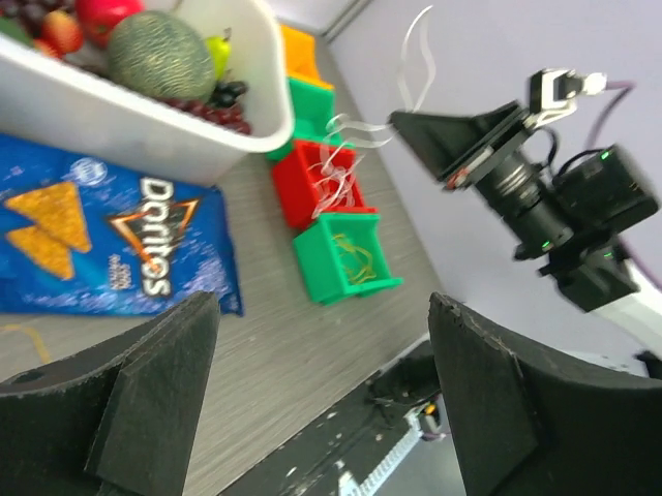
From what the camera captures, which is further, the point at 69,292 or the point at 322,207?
the point at 322,207

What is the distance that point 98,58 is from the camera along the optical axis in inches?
19.47

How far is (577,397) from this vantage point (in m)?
0.061

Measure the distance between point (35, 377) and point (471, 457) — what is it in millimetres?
101

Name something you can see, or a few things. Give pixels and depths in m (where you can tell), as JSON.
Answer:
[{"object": "white cable", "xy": [364, 143]}, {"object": "red bin", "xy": [311, 202], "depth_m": 0.576}]

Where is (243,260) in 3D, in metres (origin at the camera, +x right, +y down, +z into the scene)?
(-0.118, 0.014, 0.544)

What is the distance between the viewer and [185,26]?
0.456 metres

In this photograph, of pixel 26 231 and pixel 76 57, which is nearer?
pixel 26 231

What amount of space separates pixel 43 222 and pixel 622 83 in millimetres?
830

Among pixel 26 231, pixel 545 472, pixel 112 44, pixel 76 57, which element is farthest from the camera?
pixel 76 57

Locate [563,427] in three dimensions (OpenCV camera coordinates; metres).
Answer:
(0.037, 0.028, 0.064)

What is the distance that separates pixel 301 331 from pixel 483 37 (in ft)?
2.182

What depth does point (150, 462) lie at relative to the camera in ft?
0.299

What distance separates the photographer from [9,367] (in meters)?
0.335

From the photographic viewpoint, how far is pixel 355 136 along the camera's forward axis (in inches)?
34.72

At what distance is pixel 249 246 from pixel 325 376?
20.9cm

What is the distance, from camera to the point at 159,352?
9.6 centimetres

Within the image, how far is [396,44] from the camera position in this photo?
89.8cm
